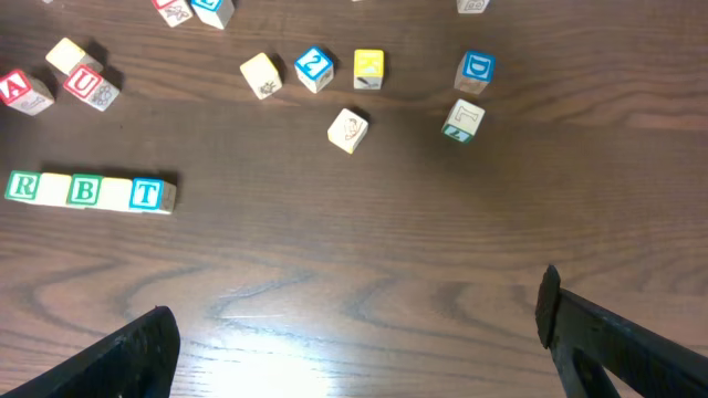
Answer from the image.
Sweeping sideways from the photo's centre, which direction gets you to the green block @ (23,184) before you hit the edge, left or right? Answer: left
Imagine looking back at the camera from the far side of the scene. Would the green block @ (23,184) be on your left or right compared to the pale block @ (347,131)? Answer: right
